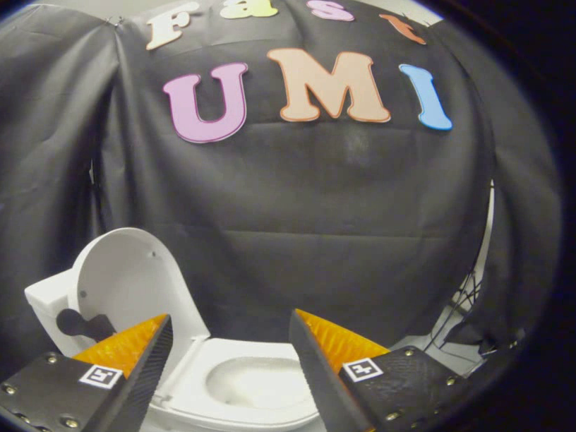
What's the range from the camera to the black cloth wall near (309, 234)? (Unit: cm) approx. 71.0 centimetres
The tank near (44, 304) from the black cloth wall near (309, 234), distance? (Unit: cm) approx. 69.0 centimetres
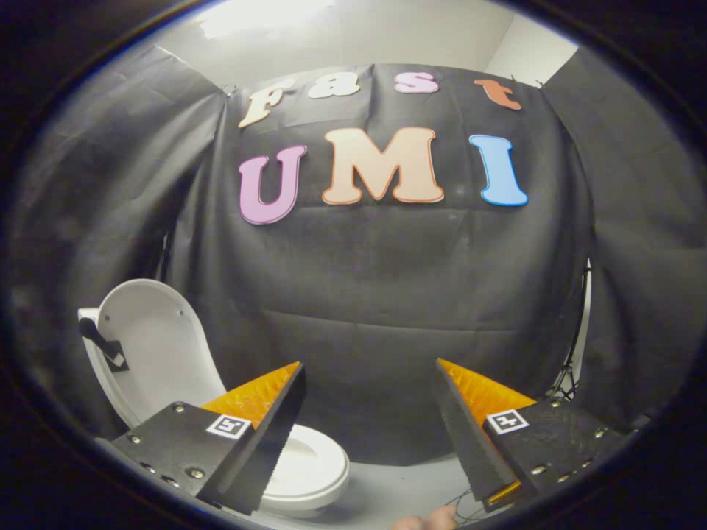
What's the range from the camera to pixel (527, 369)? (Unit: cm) approx. 51.2 centimetres
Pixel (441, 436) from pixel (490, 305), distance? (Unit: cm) approx. 49.9 centimetres
